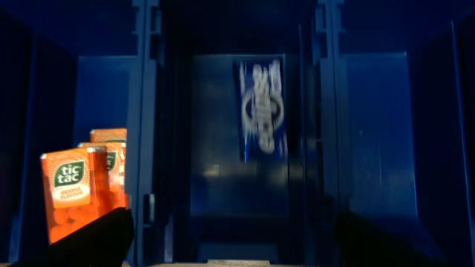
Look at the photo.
If the blue candy bar at (261, 109) were pushed directly away from the dividers at (145, 111), would it move to the left or right in the image?
Answer:
right
After the wrist spins the camera 360 degrees about its viewing axis, where does the dividers at (145, 111) appear, left or right?
Answer:
left
